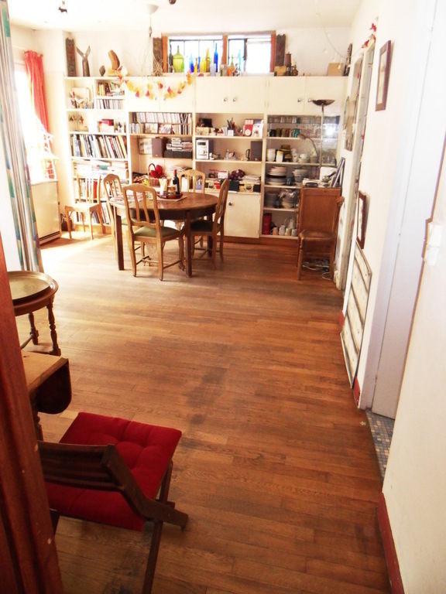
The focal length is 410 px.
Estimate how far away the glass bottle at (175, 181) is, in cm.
504.8
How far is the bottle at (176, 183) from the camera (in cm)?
504.8
